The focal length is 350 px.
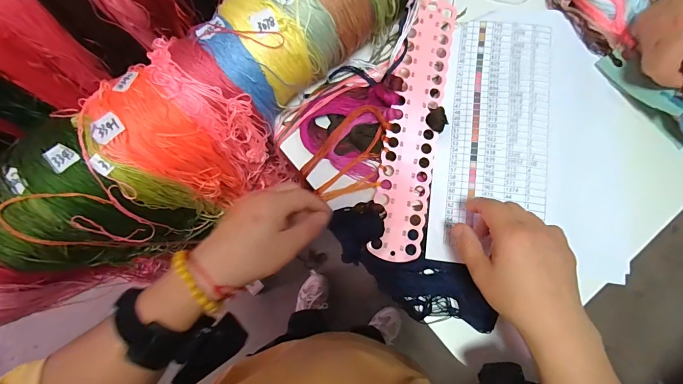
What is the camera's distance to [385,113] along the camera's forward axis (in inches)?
15.15

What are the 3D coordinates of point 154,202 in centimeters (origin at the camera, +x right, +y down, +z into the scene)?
(-17.8, 1.0, 33.8)

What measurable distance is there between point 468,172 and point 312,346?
24.3cm

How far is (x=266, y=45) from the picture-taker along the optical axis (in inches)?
12.49

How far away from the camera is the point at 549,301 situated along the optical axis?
263 mm

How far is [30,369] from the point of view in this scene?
10.21 inches

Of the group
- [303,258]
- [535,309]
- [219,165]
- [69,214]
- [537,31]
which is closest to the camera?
[535,309]

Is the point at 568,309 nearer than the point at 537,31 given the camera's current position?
Yes

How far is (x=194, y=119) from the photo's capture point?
0.318 m

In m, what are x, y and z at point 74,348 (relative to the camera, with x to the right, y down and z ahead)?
(-0.203, 0.119, 0.270)

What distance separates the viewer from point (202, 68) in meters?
0.309

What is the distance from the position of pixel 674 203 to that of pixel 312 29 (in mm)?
432

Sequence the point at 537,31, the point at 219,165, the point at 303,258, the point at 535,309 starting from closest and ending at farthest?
the point at 535,309 → the point at 219,165 → the point at 537,31 → the point at 303,258

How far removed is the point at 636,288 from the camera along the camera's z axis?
59.35 inches

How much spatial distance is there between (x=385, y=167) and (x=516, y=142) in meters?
0.144

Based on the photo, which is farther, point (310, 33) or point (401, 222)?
point (401, 222)

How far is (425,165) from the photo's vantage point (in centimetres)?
38.4

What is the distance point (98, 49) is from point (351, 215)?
0.333 m

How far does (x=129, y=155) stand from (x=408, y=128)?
268 mm

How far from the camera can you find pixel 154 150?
30.9 cm

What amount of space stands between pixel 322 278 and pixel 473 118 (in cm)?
95.1

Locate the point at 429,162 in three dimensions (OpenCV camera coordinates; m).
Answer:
(0.095, -0.032, 0.385)

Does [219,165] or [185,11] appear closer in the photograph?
[219,165]
